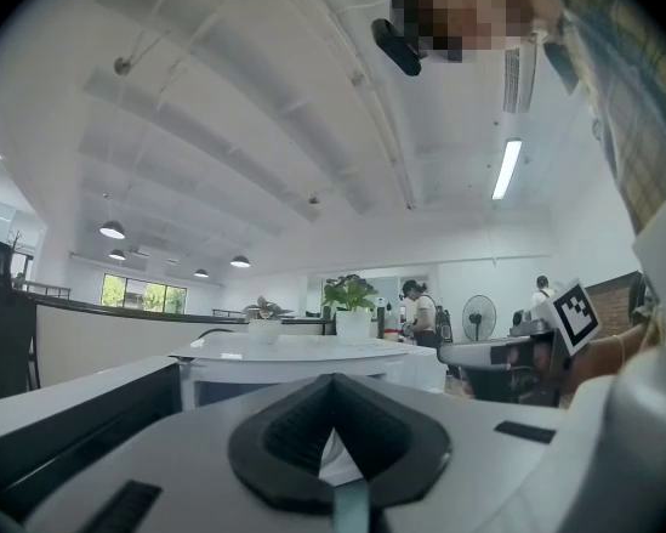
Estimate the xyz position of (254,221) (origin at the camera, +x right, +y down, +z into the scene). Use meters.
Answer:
(-2.051, -1.195, 4.502)

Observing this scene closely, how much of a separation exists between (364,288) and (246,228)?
5187 millimetres

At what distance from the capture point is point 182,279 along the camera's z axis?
4845 mm

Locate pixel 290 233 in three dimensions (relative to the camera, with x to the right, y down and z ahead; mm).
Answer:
(-1209, -946, 5116)

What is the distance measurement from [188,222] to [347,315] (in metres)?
5.474

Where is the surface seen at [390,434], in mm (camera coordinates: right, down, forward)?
(22, 63, 52)

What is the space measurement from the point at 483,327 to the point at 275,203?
480.7 centimetres

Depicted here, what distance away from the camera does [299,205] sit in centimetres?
420.1

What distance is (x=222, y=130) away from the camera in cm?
226.4

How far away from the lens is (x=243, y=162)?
2958 mm

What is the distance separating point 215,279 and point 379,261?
5.337 m

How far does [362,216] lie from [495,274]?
3050 mm

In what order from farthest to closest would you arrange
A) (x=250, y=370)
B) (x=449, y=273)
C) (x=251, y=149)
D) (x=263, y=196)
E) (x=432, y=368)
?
1. (x=263, y=196)
2. (x=449, y=273)
3. (x=251, y=149)
4. (x=432, y=368)
5. (x=250, y=370)

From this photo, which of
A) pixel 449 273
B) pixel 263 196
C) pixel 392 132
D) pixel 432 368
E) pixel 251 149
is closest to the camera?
pixel 432 368

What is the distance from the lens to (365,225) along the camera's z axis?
416.4 centimetres

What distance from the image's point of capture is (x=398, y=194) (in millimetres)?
3557

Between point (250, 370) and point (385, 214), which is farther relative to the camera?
point (385, 214)

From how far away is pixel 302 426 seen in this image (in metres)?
0.064

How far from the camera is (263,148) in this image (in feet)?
8.873

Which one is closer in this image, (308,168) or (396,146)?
(396,146)

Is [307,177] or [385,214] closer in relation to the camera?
[307,177]

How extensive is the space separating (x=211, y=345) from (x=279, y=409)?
24.7 cm

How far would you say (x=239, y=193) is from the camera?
3.659 metres
